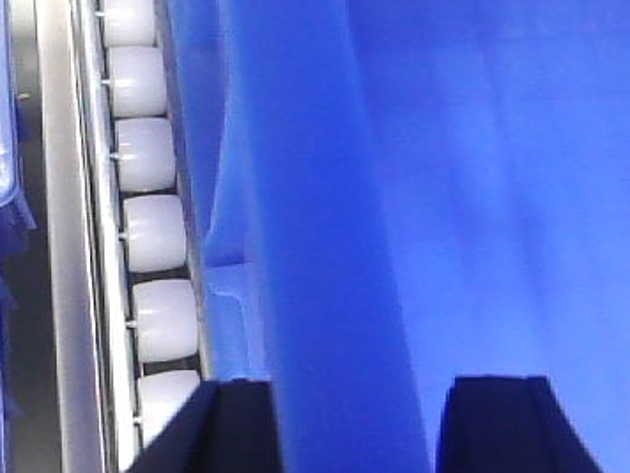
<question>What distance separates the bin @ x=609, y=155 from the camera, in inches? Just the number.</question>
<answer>11.0</answer>
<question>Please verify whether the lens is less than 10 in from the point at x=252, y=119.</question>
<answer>Yep.</answer>
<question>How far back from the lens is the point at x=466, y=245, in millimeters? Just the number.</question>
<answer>280</answer>
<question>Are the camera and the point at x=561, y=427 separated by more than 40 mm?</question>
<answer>Yep.</answer>
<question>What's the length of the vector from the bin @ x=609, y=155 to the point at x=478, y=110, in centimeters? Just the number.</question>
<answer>4.6</answer>
